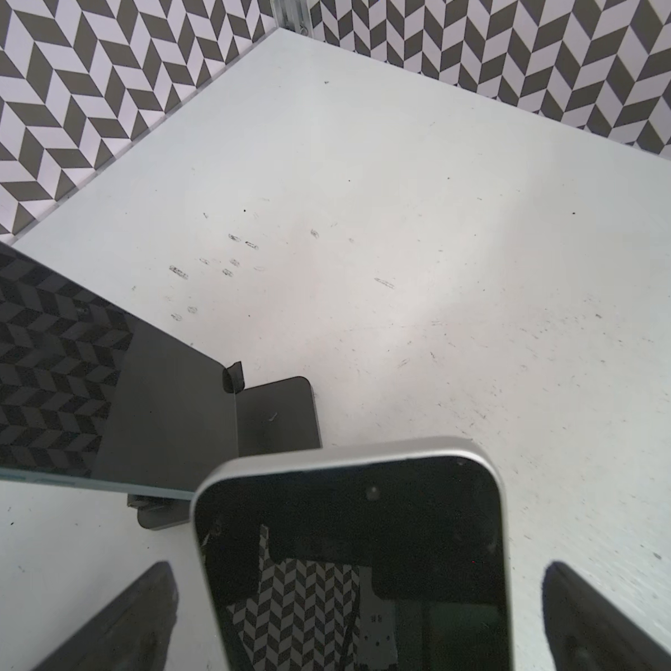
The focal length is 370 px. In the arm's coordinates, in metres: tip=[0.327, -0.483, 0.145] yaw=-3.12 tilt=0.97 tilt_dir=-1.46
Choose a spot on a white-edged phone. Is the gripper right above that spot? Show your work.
White-edged phone: at (353, 523)
Going straight down, the gripper lands at: (347, 582)
Offset right in the picture ≈ 0.003 m
Offset up in the picture ≈ 0.011 m
Picture right, in the arm's axes = (cos(yaw), sin(yaw)) = (cos(-3.12), sin(-3.12)) = (-1.000, -0.022)
Picture up, in the arm's axes = (-sin(yaw), cos(yaw)) = (0.022, -1.000)
Move = offset right × picture right + offset up × picture up = 0.003 × (-1.000, -0.022) + 0.011 × (0.022, -1.000) = (-0.003, -0.011) m
Target = tip + move = (0.327, -0.483) + (-0.003, -0.011) = (0.324, -0.494) m
Length of the move = √((-0.003)² + (-0.011)²) = 0.011 m
Lined up (within 0.02 m)? 0.011 < 0.02, so yes
